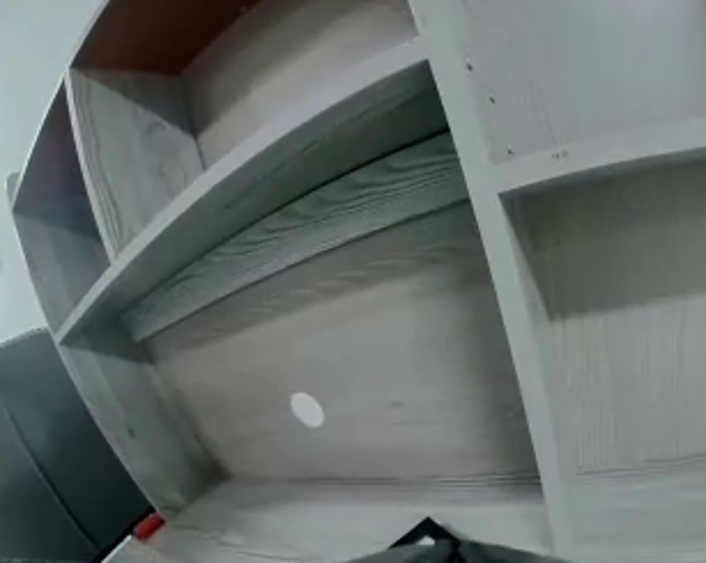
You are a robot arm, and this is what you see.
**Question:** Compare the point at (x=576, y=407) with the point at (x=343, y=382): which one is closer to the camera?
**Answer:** The point at (x=576, y=407)

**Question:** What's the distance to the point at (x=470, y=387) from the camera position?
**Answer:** Approx. 30.5 cm

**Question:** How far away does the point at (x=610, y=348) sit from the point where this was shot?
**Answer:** Approx. 22.8 cm

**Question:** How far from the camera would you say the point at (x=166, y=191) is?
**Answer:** Approx. 36.8 cm

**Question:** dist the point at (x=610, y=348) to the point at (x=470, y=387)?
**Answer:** Approx. 13.5 cm

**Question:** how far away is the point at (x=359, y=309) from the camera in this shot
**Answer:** Approx. 34.9 cm

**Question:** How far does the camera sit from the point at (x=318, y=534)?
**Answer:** Approx. 33.6 cm

